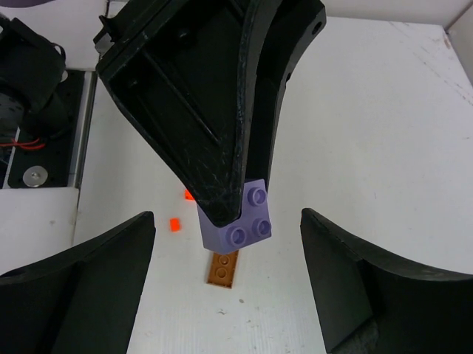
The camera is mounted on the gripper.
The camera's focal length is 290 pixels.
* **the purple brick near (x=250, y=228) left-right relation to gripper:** right
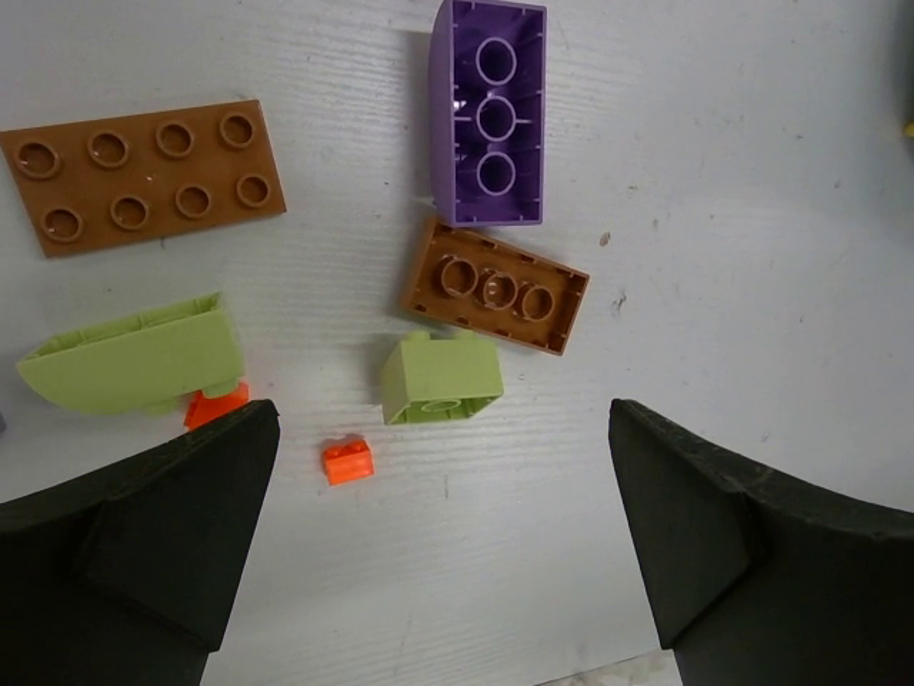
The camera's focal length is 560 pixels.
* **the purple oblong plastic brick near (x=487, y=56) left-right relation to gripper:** right
